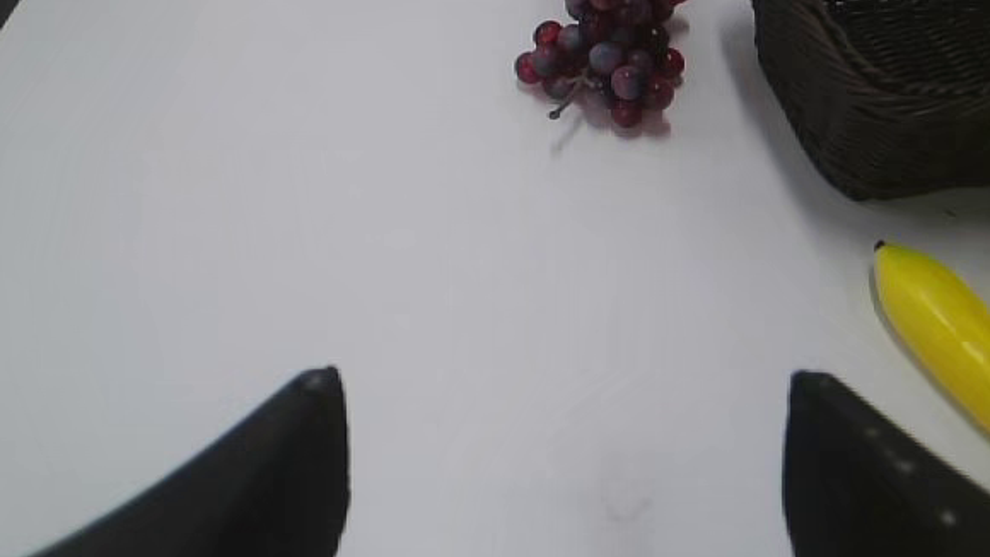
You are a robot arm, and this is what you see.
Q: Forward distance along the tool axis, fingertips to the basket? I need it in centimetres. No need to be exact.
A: 24
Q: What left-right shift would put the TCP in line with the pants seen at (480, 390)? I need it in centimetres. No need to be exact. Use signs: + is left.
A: not in view
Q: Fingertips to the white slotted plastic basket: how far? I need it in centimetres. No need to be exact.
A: can't see any white slotted plastic basket
